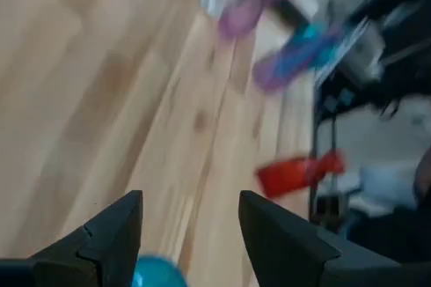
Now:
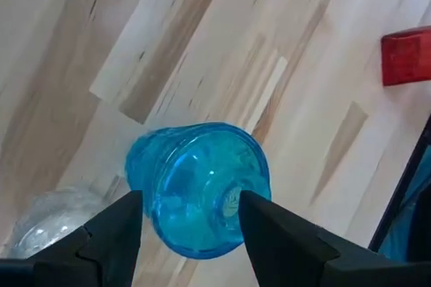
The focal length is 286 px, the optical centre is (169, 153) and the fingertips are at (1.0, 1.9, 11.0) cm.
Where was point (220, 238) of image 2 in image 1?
out of view
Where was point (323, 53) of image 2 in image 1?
[217, 187]
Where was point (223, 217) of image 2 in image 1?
out of view
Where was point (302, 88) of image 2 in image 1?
[209, 214]
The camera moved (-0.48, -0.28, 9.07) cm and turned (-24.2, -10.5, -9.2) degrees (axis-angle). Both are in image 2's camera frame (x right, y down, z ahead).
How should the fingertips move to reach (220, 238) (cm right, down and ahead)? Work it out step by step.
Same point in image 1: out of view, so can't triangulate
Estimated depth ≈ 13.1 cm
Right of the camera = (x − centre x) × depth / focal length = (220 − 169) × 13.1 / 286 = 2.3 cm
Down from the camera = (y − centre y) × depth / focal length = (238 − 153) × 13.1 / 286 = 3.9 cm
Offset = (right, down, depth) − fingertips = (2.3, 3.9, 13.1) − (1.0, 1.9, 11.0) = (1.3, 2.0, 2.1) cm
Would the fingertips close on that exact spot? no
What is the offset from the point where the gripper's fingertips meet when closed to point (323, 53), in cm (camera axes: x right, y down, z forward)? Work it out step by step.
Same point in image 1: (217, 187)
Lens distortion: small
With the camera's turn undone = (217, 187) rotated by (24.2, 10.5, 9.2) degrees = (280, 75)
Shift in x = 280 − 323 = -43 px
Pixels from centre = 280 − 169 = 111 px
Depth = (focal length × move right − pixels from centre × move ahead) / shift = (286 × (-0.48) − 111 × 9.07) / (-43) = (-137.28 − 1006.77) / (-43) = -1144.05 / (-43) = 26.6 cm
Right of the camera ≈ 14.5 cm
Down from the camera ≈ -9.5 cm
Offset = (right, down, depth) − fingertips = (14.5, -9.5, 26.6) − (1.0, 1.9, 11.0) = (13.5, -11.4, 15.6) cm
Would the fingertips close on that exact spot? no
